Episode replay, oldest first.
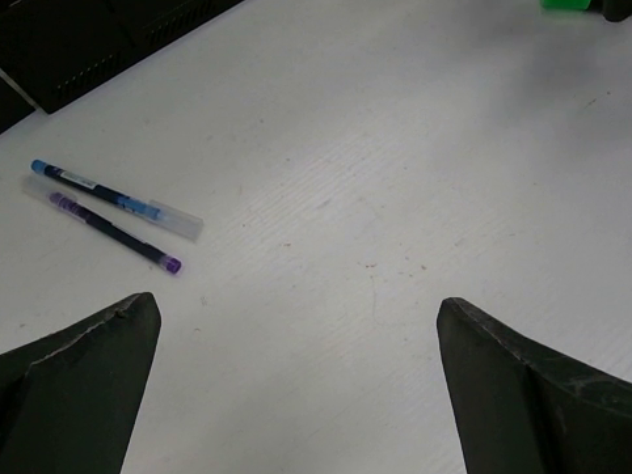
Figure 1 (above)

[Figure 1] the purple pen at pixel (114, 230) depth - 13.9 inches
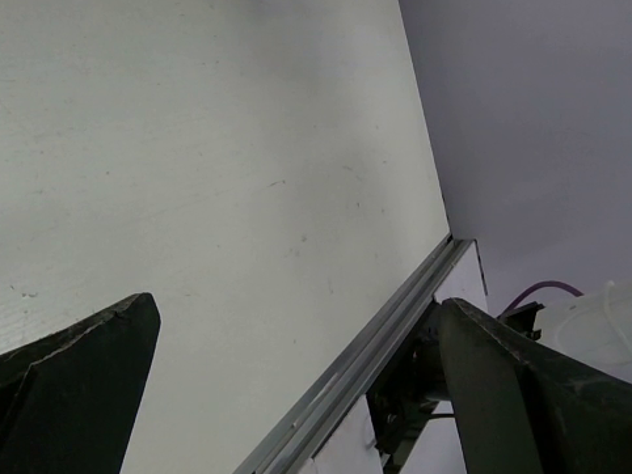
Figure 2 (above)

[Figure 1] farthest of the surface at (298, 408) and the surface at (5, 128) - the surface at (5, 128)
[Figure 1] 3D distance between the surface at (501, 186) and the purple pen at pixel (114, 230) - 10.4 inches
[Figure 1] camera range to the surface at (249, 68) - 15.7 inches
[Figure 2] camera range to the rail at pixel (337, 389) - 16.9 inches
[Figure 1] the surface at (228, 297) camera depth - 13.3 inches
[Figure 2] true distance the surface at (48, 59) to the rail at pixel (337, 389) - 12.5 inches
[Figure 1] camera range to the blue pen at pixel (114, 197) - 14.2 inches
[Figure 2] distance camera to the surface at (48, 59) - 9.7 inches
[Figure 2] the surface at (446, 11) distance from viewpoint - 26.5 inches
